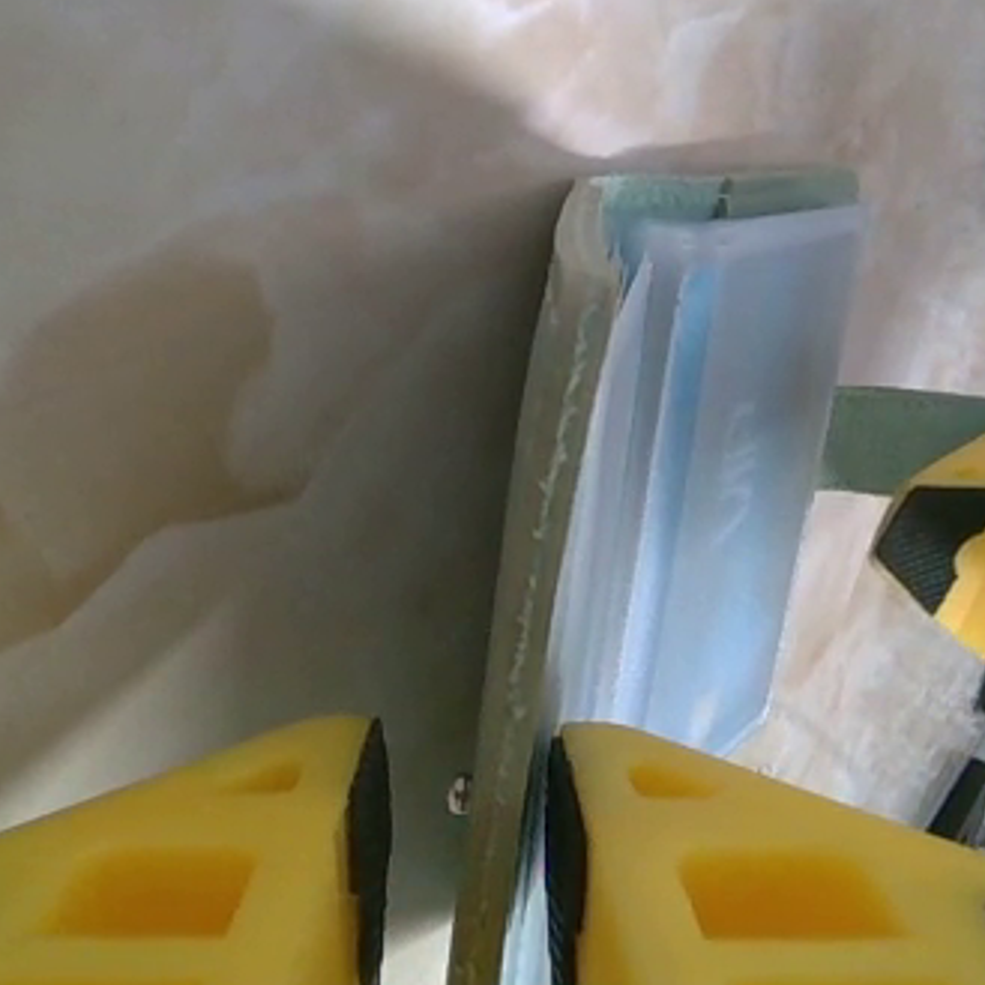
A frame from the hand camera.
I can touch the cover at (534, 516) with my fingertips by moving 6 mm right, 11 mm up and 21 mm forward.
